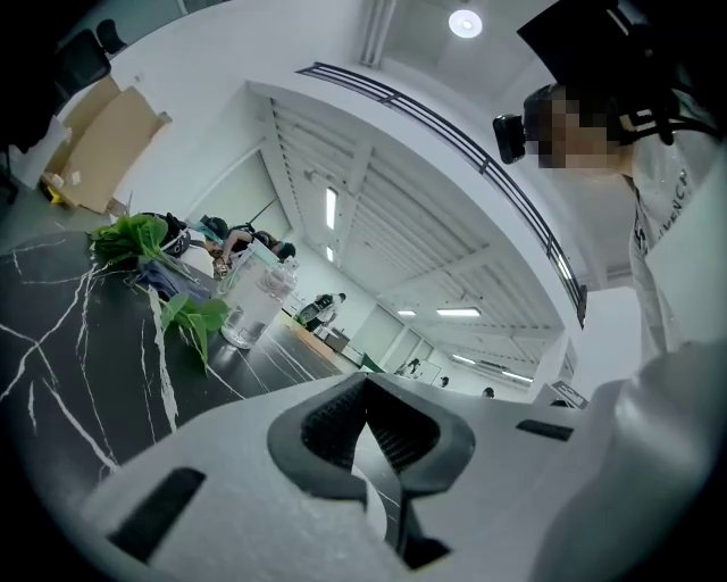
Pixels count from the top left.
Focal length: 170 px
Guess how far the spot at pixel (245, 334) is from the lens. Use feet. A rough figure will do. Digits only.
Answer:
1
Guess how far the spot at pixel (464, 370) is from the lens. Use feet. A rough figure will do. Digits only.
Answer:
16
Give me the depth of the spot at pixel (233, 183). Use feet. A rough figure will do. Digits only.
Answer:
8
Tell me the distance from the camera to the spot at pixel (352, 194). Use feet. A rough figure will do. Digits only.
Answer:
9
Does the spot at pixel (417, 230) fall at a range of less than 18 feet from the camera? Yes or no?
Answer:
Yes.
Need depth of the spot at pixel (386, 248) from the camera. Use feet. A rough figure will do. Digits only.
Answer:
11
